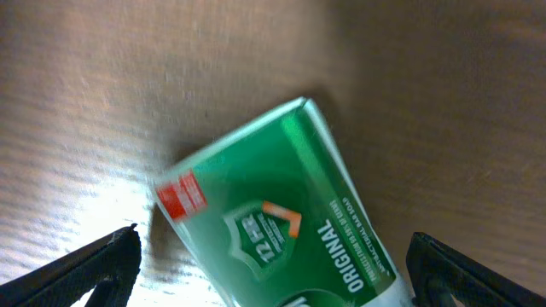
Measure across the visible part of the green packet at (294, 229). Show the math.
Real span: about 5.0 cm
Edge pixels: (206, 274), (359, 198)
Span in pixels = sqrt((359 - 206)^2 + (274 - 198)^2) = 171 px
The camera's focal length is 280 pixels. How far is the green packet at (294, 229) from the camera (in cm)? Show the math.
Distance = focal length * real span / span in pixels = 280 * 5.0 / 171 = 8.2 cm
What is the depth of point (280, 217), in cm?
7.8
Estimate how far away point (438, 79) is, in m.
0.110
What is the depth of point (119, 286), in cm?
8.5
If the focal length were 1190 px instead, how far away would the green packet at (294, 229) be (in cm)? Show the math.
Distance = focal length * real span / span in pixels = 1190 * 5.0 / 171 = 34.8 cm
